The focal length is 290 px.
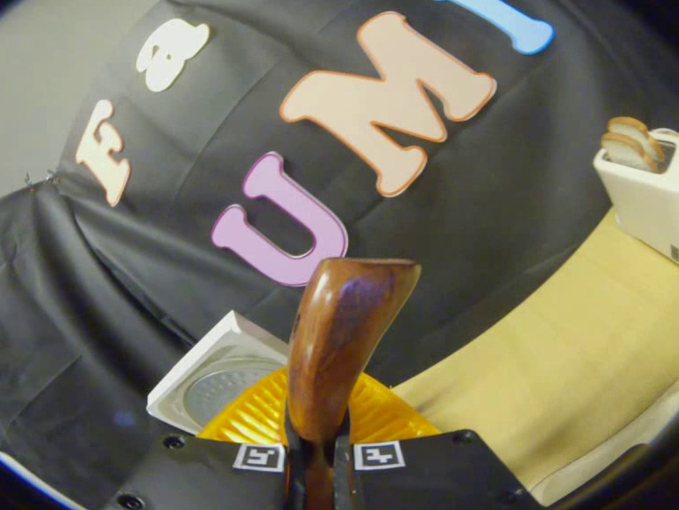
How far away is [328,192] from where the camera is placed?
556mm

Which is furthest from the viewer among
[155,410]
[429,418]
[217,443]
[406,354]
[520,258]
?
[406,354]

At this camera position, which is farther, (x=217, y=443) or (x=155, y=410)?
(x=155, y=410)

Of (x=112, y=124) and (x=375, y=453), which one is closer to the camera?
(x=375, y=453)

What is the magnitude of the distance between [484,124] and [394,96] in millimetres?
190

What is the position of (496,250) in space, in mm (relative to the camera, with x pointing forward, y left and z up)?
(541, -336, 10)

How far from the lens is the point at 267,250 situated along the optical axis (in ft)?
2.056

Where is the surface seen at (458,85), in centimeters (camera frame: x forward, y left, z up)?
(43.5, -24.6, 37.6)

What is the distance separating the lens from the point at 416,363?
657 mm

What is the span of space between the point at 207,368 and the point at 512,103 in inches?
28.47

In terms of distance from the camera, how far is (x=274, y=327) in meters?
0.693

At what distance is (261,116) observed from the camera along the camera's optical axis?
510 millimetres

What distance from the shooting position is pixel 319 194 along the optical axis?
1.840ft

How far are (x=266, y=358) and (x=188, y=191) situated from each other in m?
0.520

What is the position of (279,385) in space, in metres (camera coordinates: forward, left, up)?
(0.107, 0.024, -0.063)

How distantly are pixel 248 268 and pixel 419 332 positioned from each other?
443 millimetres

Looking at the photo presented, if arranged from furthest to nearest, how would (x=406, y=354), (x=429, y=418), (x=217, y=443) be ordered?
1. (x=406, y=354)
2. (x=429, y=418)
3. (x=217, y=443)

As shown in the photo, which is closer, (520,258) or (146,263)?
(520,258)

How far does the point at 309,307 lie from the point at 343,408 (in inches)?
1.66

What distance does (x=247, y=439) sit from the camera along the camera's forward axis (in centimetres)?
7.3

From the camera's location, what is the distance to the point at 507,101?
0.426 m

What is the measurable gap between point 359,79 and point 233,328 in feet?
1.748

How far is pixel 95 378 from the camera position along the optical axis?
1.581ft
